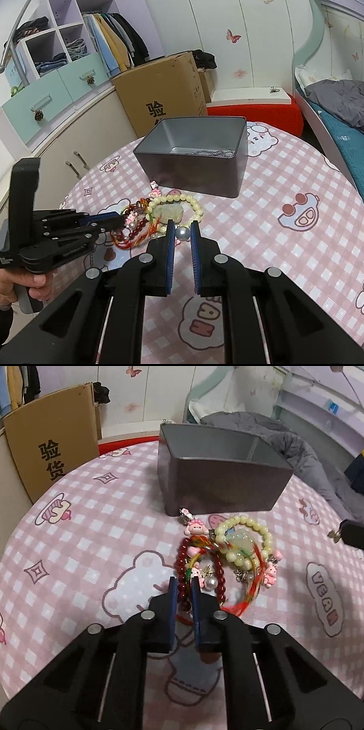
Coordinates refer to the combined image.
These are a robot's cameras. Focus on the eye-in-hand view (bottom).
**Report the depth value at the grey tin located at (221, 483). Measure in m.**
0.151 metres.

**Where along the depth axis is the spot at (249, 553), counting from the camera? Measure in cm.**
14.8 centimetres.

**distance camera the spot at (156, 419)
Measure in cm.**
119.7 centimetres.

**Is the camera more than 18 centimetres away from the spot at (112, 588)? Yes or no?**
No.

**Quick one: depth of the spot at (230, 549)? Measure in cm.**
14.5 centimetres.

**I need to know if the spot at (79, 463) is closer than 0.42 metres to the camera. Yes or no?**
No.

